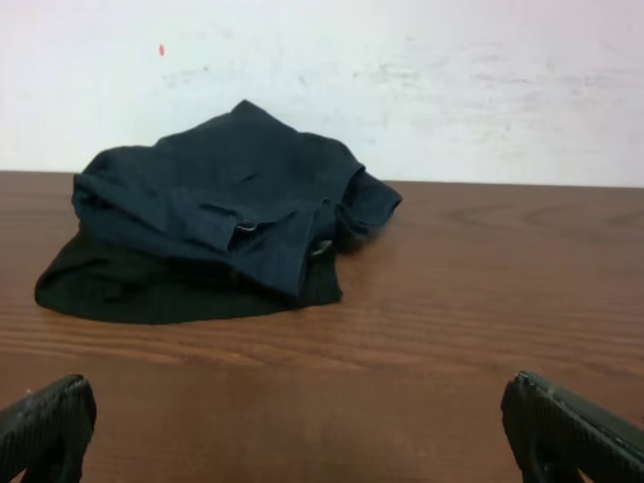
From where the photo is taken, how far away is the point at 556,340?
1.171ft

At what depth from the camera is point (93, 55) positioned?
0.531 meters

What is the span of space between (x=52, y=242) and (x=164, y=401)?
0.868 feet

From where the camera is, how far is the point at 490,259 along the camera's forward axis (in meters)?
0.455

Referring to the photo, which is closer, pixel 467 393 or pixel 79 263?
pixel 467 393

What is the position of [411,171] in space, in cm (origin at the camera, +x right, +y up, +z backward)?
(12.4, 9.8, -61.5)

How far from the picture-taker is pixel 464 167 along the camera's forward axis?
0.612 meters

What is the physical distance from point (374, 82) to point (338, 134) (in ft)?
0.264

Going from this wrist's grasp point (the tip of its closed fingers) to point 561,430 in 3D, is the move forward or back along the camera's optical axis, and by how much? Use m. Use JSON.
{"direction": "back", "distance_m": 0.018}

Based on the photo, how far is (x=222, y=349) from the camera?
0.332 metres

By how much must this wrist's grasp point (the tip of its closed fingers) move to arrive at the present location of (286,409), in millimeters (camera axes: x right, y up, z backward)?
(-19, -78, -194)

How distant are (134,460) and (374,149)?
0.467m

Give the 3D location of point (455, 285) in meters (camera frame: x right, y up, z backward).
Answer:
(0.125, -0.041, -0.416)

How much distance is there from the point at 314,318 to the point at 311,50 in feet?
1.122

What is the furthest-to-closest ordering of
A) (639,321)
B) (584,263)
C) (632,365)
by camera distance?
(584,263) → (639,321) → (632,365)

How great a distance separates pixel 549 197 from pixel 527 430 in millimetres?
574

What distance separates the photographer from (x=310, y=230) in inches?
13.24

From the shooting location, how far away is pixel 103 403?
11.18 inches

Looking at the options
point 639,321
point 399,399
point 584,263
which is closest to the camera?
point 399,399

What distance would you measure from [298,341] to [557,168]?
18.63 inches

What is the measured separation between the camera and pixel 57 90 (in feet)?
1.808

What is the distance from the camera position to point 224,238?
1.016 feet

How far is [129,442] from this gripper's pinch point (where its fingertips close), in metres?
0.221

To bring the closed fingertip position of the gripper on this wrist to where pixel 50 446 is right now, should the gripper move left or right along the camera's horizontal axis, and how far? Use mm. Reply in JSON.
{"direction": "left", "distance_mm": 45}

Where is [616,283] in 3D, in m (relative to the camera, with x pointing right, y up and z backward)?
(0.281, -0.040, -0.426)

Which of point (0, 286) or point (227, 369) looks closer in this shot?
point (227, 369)

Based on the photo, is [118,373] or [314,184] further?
[314,184]
